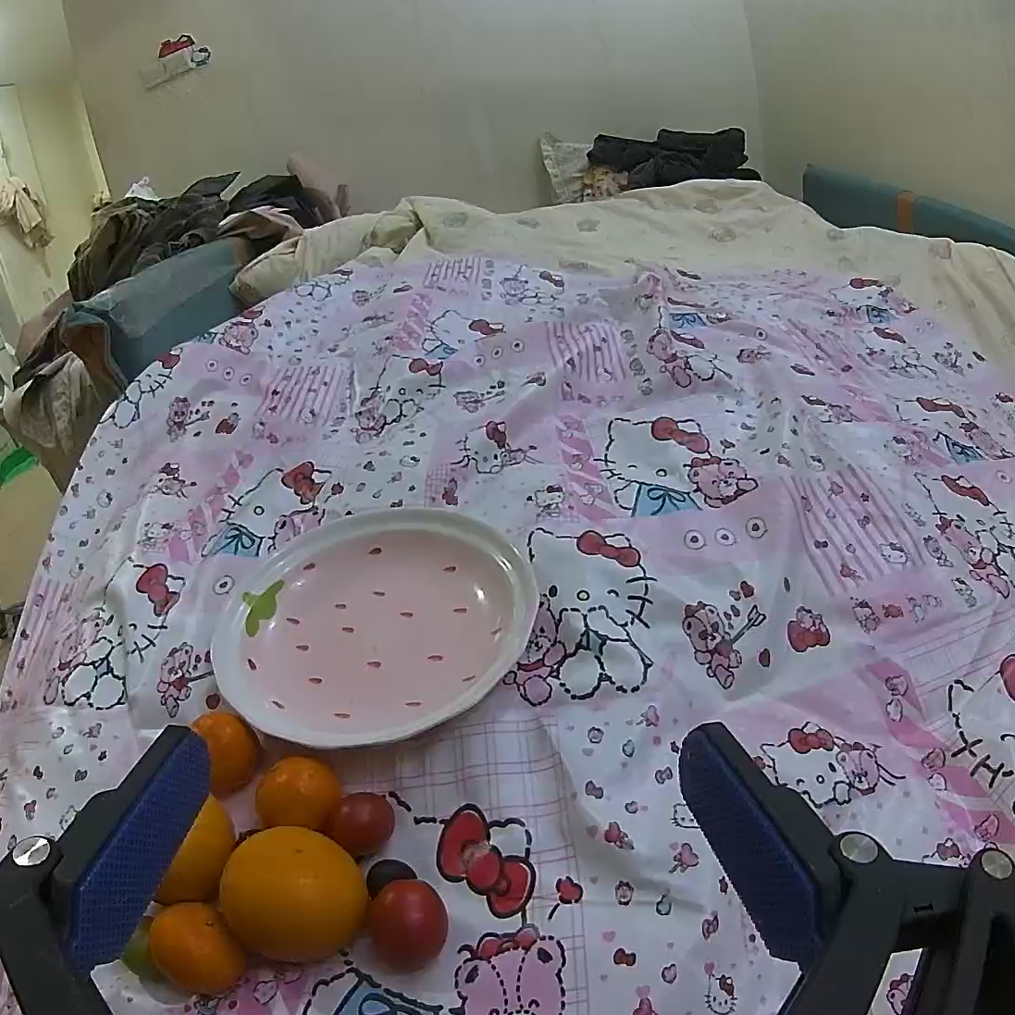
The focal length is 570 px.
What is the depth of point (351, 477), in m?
0.462
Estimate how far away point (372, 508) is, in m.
0.431
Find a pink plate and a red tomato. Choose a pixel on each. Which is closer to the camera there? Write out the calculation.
Pink plate: pixel (377, 625), depth ≈ 36.2 cm
Red tomato: pixel (403, 918), depth ≈ 19.3 cm
Depths: 19.3 < 36.2
Closer: red tomato
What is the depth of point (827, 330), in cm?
55.0
